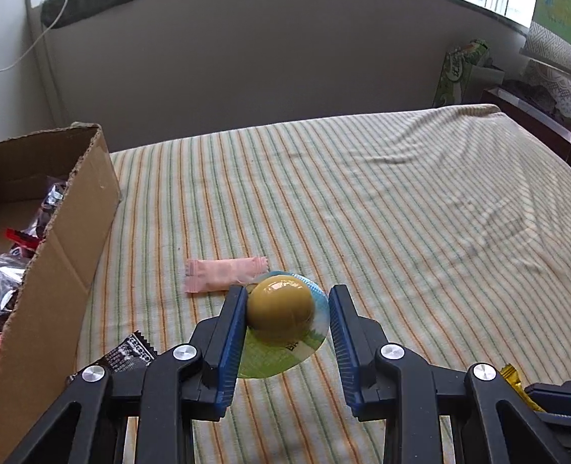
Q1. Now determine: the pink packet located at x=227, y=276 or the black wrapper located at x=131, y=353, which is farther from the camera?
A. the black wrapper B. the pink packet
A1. B. the pink packet

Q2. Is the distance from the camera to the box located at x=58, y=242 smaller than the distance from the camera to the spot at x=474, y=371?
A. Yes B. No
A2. B. No

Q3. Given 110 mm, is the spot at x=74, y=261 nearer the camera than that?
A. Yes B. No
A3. B. No

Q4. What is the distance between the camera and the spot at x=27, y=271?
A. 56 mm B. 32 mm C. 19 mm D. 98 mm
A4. D. 98 mm

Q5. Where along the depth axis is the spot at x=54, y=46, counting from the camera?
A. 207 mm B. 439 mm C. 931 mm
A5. B. 439 mm

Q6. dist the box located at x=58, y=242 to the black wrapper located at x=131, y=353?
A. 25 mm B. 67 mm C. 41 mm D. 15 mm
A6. B. 67 mm

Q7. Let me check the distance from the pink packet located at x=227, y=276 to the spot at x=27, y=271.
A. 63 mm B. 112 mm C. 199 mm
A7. B. 112 mm

